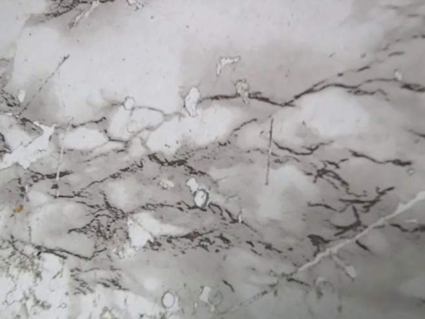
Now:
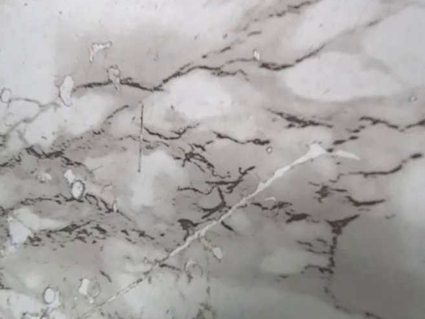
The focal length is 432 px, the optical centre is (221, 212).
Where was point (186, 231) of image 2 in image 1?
[317, 247]
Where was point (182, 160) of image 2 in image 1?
[314, 176]
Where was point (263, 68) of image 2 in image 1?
[405, 89]
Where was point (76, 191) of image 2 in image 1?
[199, 200]
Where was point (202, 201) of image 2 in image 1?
[334, 218]
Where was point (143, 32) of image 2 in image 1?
[274, 48]
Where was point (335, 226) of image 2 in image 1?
out of view
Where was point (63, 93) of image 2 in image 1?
[188, 104]
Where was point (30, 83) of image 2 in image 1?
[154, 92]
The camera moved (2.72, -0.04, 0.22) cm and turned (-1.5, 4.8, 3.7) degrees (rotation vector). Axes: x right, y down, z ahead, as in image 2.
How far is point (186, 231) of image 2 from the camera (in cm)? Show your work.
Same point in image 1: (317, 247)
Lens distortion: small
Corrected for the turn = (317, 247) rotated by (1.5, -4.8, -3.7) degrees = (281, 230)
Parallax in x = 281 - 186 = 95 px
Pixels from centre = 281 - 221 = 60 px
Depth = (focal length · move right - pixels from centre · move ahead) / parallax = (432 · 2.72 - 60 · 0.22) / 95 = (1175.04 - 13.2) / 95 = 1161.84 / 95 = 12.2 cm
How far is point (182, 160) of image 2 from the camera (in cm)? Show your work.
Same point in image 1: (314, 176)
Lens distortion: small
Corrected for the turn = (314, 176) rotated by (1.5, -4.8, -3.7) degrees = (274, 160)
Parallax in x = 274 - 182 = 92 px
Pixels from centre = 274 - 221 = 53 px
Depth = (focal length · move right - pixels from centre · move ahead) / parallax = (432 · 2.72 - 53 · 0.22) / 92 = (1175.04 - 11.66) / 92 = 1163.38 / 92 = 12.6 cm
